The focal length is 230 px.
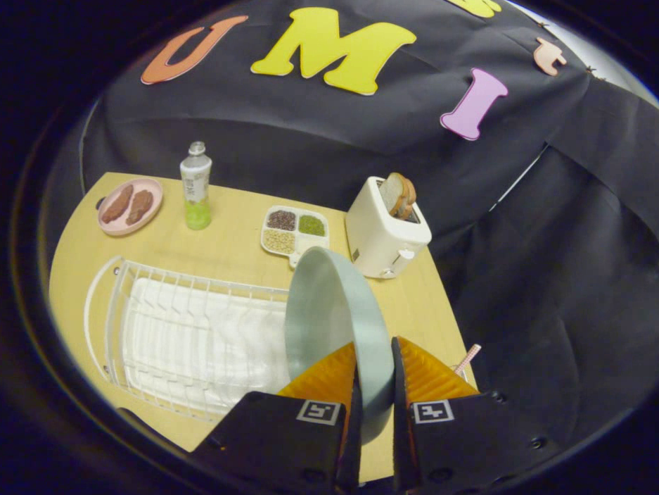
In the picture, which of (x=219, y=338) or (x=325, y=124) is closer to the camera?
(x=219, y=338)

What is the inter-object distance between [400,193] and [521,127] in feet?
2.125

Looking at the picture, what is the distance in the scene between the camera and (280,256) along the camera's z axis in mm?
508

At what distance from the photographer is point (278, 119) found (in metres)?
0.522

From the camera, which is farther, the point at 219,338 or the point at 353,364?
the point at 219,338

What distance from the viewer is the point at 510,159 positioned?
0.596 m

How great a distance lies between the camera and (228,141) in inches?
21.66

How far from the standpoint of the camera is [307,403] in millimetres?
65

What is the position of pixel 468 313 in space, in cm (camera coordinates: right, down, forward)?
(57.5, 32.7, 78.9)

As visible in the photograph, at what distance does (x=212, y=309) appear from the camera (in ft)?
1.179

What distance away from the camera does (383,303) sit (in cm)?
50.0

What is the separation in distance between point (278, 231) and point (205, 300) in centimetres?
26.0

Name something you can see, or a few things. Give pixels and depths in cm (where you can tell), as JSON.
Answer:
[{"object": "white toaster", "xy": [383, 233], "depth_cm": 44.1}, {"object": "pale grey-green plate", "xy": [335, 314]}, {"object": "thin pink striped handle", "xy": [467, 359], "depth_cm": 28.1}, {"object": "white wire dish rack", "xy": [183, 331]}, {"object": "wooden table", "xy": [218, 248], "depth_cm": 47.3}]

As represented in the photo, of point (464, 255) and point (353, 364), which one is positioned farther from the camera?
point (464, 255)

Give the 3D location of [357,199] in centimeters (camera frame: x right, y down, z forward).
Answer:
(6.9, -14.1, 56.7)

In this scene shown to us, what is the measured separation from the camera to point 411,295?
1.759 feet

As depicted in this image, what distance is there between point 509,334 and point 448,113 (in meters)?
0.901

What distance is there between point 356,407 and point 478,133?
0.835 m
